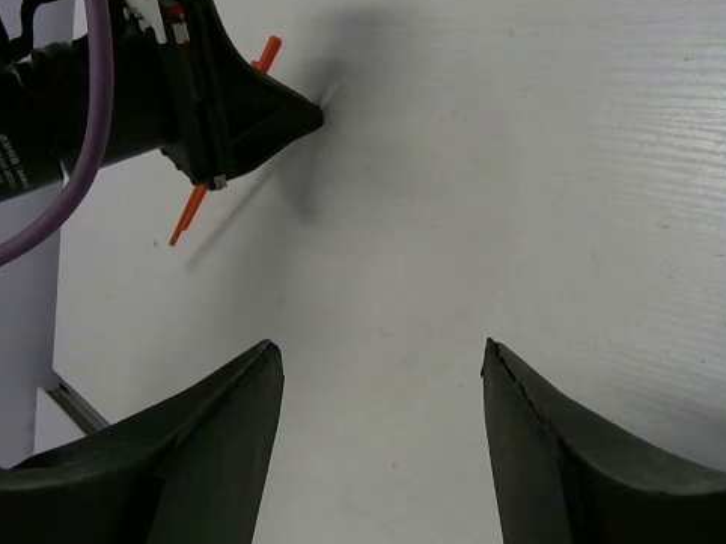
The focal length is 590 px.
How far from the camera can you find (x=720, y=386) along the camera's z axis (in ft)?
0.722

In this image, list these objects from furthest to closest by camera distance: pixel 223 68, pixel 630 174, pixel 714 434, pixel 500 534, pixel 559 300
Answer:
pixel 223 68 → pixel 500 534 → pixel 559 300 → pixel 630 174 → pixel 714 434

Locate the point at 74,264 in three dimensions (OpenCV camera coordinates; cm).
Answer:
(-33.8, -0.8, 71.6)

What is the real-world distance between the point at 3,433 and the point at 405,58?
2.443 ft

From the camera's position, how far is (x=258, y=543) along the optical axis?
0.448 metres

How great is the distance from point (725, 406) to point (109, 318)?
1.946 feet

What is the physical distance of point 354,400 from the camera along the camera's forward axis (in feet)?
1.217

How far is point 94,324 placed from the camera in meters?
0.674

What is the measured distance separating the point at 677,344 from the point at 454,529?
159 millimetres

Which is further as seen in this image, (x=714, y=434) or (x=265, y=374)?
(x=714, y=434)

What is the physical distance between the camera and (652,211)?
0.240 metres

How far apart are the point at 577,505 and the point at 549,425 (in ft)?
0.072

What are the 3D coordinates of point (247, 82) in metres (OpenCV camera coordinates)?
(-0.064, -0.106, 0.337)

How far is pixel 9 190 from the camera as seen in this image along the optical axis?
285 millimetres

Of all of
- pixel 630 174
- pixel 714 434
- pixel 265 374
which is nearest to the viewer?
pixel 265 374

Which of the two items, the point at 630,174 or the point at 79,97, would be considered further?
the point at 79,97

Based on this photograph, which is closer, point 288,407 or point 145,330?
point 288,407

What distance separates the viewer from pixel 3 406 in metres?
0.783

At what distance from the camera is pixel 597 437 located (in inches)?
3.28

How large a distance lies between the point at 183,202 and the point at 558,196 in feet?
1.170

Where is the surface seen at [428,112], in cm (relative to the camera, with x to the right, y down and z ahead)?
(3.7, -8.8, 32.8)

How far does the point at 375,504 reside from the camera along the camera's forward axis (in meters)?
0.358

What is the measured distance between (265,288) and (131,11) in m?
0.205
